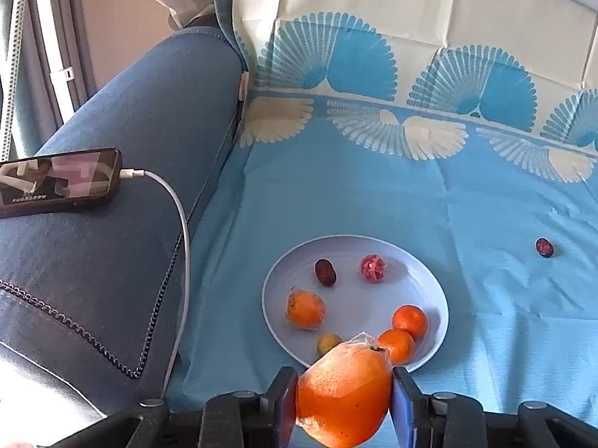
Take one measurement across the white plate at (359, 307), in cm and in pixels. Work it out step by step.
Real size ≈ 20.1 cm
Edge pixels: (262, 297), (447, 305)
Size in pixels = sqrt((447 - 262)^2 + (305 - 297)^2) = 185 px
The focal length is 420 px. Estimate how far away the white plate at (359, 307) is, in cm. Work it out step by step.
Depth = focal length * real size / size in pixels = 420 * 20.1 / 185 = 45.6 cm
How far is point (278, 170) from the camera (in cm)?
62.0
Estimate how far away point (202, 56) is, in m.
0.59
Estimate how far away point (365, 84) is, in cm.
72.8
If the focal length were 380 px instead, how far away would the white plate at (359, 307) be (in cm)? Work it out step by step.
Depth = focal length * real size / size in pixels = 380 * 20.1 / 185 = 41.3 cm
